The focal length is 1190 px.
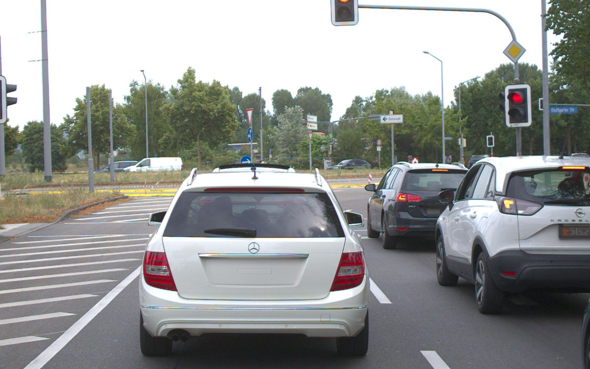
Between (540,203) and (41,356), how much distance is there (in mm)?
4971

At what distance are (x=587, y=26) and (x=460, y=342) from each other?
457 inches

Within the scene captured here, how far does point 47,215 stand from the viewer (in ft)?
90.0

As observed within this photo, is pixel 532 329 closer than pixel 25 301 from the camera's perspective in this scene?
Yes

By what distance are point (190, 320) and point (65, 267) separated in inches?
351

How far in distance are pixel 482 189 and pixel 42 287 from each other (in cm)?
531

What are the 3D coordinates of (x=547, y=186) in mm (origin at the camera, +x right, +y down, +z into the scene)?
(2440, 23, 11531)

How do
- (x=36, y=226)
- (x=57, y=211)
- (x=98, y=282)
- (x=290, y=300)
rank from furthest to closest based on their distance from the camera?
(x=57, y=211)
(x=36, y=226)
(x=98, y=282)
(x=290, y=300)

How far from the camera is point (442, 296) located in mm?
13498

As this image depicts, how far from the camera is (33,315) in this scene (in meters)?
11.7

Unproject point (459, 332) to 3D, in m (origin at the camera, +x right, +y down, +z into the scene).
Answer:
(1.50, 1.34, 10.84)

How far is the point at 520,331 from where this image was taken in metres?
10.8

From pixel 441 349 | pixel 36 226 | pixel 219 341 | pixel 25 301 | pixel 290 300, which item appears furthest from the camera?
pixel 36 226

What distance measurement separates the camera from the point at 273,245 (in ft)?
27.3

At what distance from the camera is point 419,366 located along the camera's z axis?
8923mm

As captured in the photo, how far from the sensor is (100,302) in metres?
12.7

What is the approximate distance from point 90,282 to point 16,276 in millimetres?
1239

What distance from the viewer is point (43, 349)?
9.57 meters

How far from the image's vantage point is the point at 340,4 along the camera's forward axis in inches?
1101

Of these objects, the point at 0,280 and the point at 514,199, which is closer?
the point at 514,199

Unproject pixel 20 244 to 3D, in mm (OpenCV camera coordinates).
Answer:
(-4824, 1053, 20840)

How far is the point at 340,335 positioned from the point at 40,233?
1627cm
